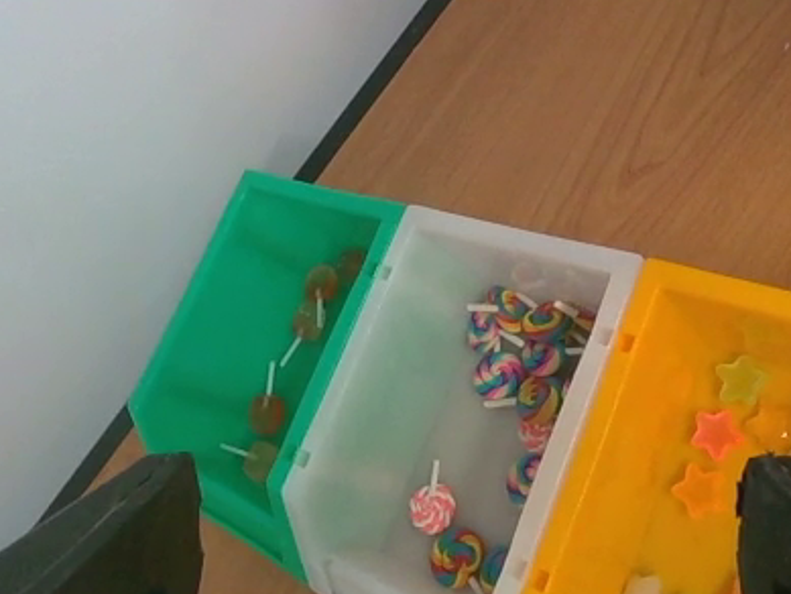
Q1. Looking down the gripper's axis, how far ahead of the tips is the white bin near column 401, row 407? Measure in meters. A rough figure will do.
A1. About 0.24 m.

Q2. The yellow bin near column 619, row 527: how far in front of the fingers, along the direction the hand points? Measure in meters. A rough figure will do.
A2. About 0.16 m.

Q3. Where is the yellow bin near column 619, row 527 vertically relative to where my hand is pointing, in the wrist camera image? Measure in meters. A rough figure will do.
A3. Down by 0.17 m.

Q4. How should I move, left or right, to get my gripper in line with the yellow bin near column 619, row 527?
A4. Right.

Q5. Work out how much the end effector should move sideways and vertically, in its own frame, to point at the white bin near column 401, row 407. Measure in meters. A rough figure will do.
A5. Left by 0.03 m / down by 0.17 m.

